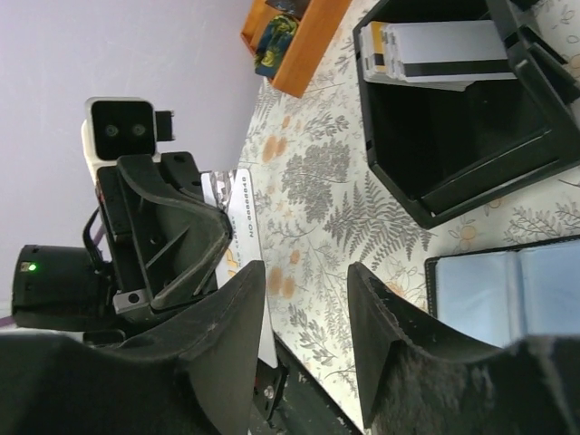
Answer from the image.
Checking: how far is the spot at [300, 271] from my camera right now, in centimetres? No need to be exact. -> The depth is 48 centimetres.
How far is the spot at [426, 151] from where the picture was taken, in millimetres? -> 315 millimetres from the camera.
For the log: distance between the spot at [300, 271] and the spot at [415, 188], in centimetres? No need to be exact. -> 23 centimetres
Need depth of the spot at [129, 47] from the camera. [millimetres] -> I'd say 660 millimetres.
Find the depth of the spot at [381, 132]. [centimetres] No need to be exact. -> 29 centimetres from the camera.
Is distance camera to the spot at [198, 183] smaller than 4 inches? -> nope
